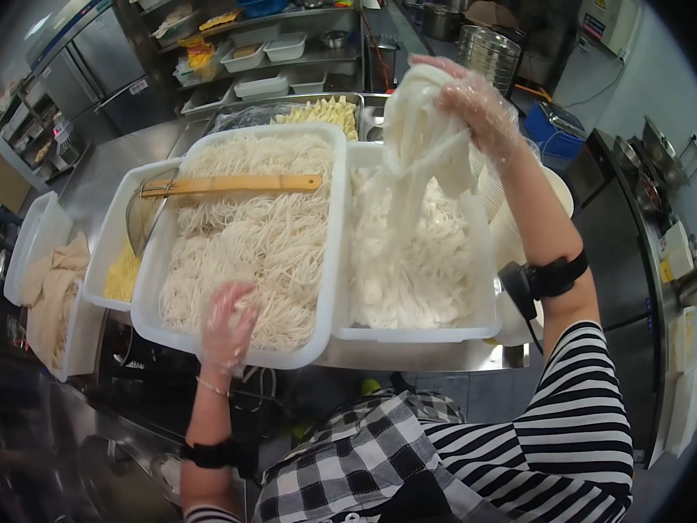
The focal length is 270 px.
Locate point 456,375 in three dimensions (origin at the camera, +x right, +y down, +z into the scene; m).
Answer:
(0.597, 0.620, 1.290)

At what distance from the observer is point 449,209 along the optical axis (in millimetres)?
567

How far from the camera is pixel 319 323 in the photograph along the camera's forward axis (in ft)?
1.334

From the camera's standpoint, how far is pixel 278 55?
1440 mm

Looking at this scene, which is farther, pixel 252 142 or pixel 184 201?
pixel 252 142

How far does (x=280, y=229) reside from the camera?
470mm

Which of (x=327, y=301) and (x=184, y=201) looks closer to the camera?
(x=327, y=301)

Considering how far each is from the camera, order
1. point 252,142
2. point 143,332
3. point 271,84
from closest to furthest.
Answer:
1. point 143,332
2. point 252,142
3. point 271,84

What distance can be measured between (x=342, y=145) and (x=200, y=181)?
0.315 meters

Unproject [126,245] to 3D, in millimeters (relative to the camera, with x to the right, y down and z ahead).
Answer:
(-631, -47, 571)

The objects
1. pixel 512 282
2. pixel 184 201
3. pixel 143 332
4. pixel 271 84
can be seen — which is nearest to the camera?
pixel 512 282

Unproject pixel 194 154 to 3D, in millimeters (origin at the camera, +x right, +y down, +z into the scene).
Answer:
(-387, -275, 561)

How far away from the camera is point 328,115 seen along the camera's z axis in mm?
807

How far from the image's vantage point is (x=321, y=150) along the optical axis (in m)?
0.544

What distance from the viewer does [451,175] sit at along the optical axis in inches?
11.12

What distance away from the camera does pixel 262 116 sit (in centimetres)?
87.2

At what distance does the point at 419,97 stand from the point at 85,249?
1162 mm

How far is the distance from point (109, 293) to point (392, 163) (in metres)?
0.794

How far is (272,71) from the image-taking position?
153.7 cm

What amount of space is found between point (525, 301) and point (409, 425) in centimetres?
19.2

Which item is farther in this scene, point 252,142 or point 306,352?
point 252,142

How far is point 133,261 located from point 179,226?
0.215 metres

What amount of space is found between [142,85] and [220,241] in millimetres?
1861
